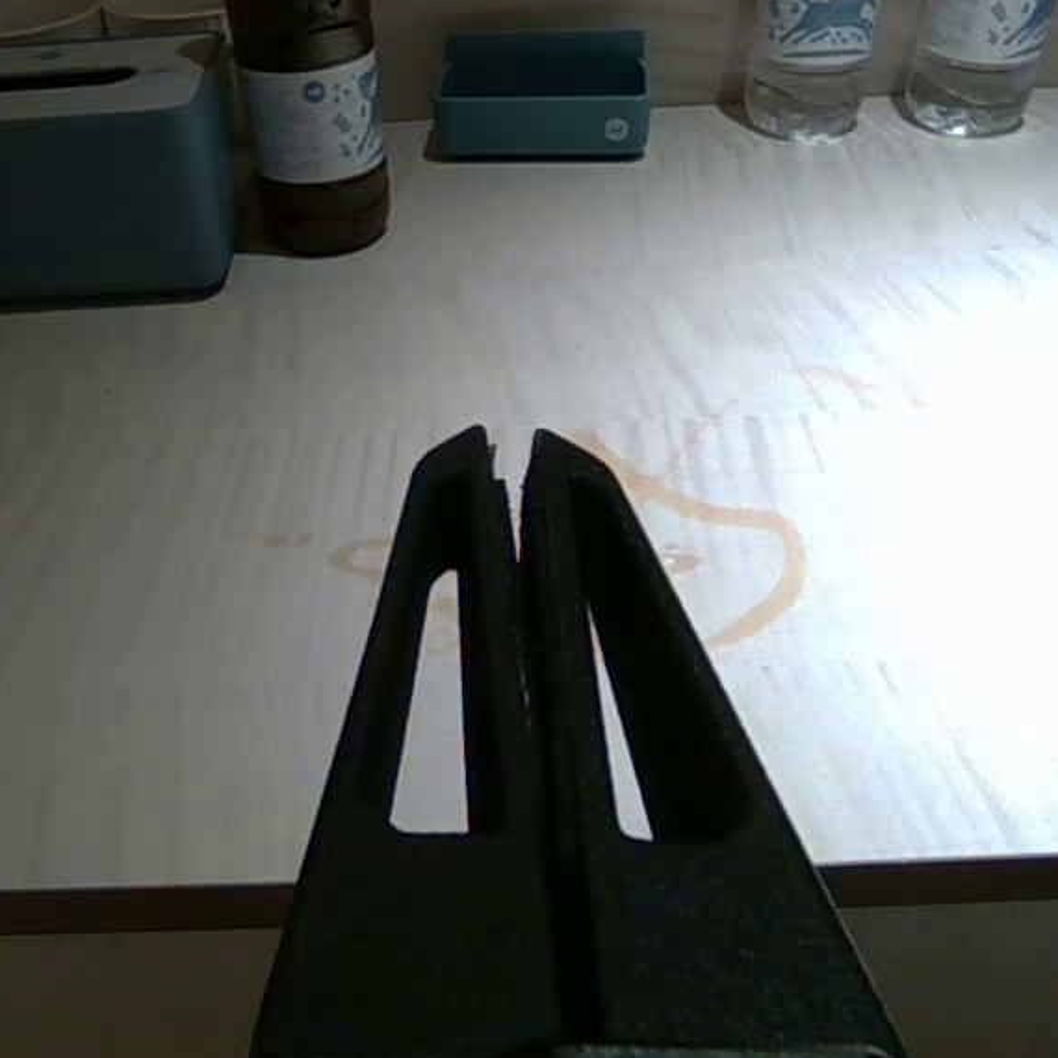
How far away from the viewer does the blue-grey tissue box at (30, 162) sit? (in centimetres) 51.5
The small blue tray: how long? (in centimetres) 11.8
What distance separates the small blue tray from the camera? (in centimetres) 67.3
